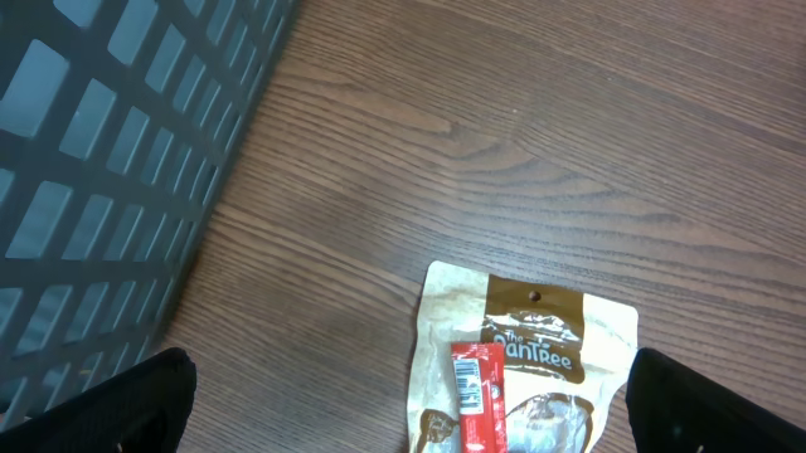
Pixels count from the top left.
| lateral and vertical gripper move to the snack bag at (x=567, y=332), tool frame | 11.1 cm to the right / 11.4 cm down |
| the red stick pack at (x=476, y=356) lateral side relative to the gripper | right |
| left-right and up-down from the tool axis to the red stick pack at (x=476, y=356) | 4.6 cm to the right / 11.6 cm down |
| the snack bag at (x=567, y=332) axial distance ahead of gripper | 14.7 cm |
